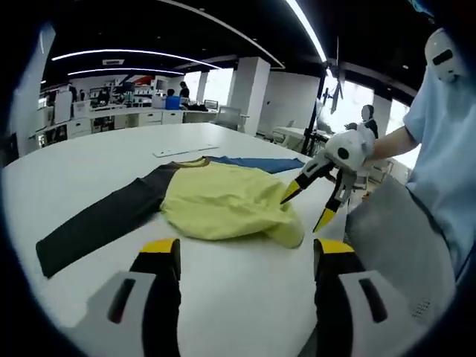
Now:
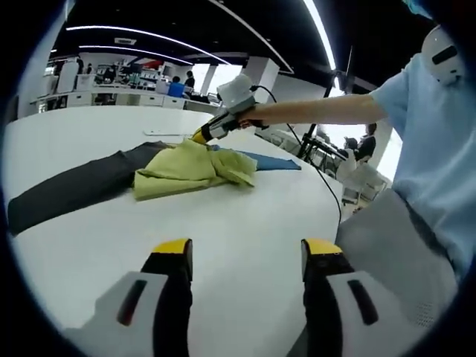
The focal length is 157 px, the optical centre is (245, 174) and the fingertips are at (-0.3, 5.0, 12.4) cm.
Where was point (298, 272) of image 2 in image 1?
[310, 272]
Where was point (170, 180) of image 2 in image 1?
[193, 200]
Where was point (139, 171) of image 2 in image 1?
[164, 196]
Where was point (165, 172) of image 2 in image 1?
[186, 193]
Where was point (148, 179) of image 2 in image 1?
[173, 203]
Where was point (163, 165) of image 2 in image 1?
[182, 186]
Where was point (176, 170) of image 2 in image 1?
[196, 189]
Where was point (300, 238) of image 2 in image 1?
[313, 238]
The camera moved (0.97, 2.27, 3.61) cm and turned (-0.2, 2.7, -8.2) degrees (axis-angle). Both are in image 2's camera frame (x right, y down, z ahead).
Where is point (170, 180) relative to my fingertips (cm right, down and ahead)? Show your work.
In image 1: (193, 200)
Lens distortion: too large to triangulate
Depth by eye ≈ 25.2 cm
Right of the camera ≈ -13.0 cm
Down from the camera ≈ 1.0 cm
From the fingertips = (right, down, depth) − fingertips = (-13.0, 1.0, 25.2) − (-0.3, 5.0, 12.4) = (-12.7, -4.0, 12.8) cm
Would closing now pinch that exact spot? no
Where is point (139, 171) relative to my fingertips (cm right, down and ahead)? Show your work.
In image 1: (164, 196)
Lens distortion: too large to triangulate
Depth by eye ≈ 21.9 cm
Right of the camera ≈ -17.7 cm
Down from the camera ≈ -0.5 cm
From the fingertips = (right, down, depth) − fingertips = (-17.7, -0.5, 21.9) − (-0.3, 5.0, 12.4) = (-17.4, -5.5, 9.5) cm
Would closing now pinch that exact spot? no
